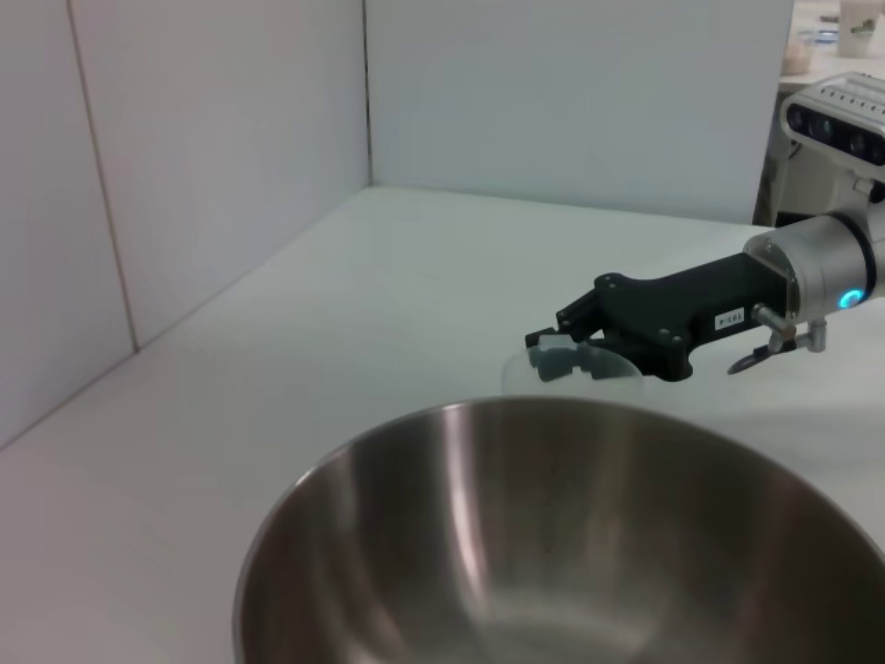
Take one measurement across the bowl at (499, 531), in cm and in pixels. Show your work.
Physical size: about 23.7 cm
Edges: (260, 531), (859, 531)
Size in pixels = 859 - 260 = 599 px
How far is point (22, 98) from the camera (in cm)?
46.8
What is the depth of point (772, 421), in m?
0.52
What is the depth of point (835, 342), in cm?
59.7
